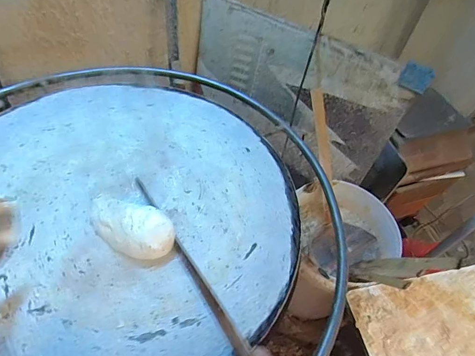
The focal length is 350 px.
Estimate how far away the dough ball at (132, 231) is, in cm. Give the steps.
Edges: (90, 218), (175, 238)
Actual size ≈ 13.7 cm
Apparent size = √((175 − 90)² + (238 − 218)²) = 87 px
Distance from the camera = focal length × actual size / apparent size = 350 × 13.7 / 87 = 55.1 cm
